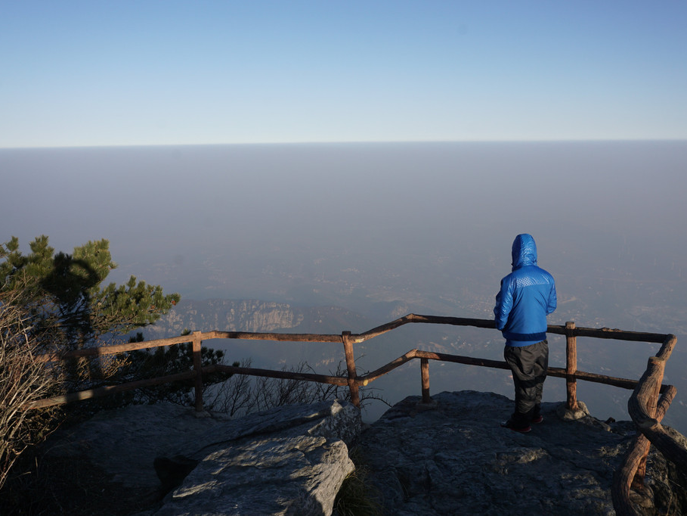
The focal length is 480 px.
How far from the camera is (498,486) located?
148 inches

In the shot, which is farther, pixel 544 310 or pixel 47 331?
pixel 47 331

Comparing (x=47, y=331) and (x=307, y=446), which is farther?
(x=47, y=331)

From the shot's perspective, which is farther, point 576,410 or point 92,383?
point 92,383

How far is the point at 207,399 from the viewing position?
55.6ft

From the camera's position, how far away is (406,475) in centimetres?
408

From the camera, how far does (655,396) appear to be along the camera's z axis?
2.95m

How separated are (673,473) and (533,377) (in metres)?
1.22

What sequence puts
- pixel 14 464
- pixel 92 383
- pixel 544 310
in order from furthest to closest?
pixel 92 383, pixel 544 310, pixel 14 464

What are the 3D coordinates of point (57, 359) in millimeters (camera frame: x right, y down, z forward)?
(-2612, 930, 4459)

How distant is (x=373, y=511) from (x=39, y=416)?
3207 millimetres

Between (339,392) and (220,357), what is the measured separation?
5.07 m

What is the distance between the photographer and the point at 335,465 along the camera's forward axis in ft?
11.0

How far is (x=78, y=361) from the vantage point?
8.21 m

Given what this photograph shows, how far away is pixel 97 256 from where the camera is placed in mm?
10908

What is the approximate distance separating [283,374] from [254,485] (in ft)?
6.82

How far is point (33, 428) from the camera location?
4.32 metres

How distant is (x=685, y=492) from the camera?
315 centimetres

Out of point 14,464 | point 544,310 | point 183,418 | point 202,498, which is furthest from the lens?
point 183,418

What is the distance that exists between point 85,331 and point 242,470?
8.93 metres

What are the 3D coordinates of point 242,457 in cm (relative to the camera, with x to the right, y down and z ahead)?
(-74, 146, 356)

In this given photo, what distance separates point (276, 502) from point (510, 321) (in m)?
2.59

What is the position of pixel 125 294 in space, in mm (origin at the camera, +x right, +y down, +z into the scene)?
(-4988, 847, 11179)
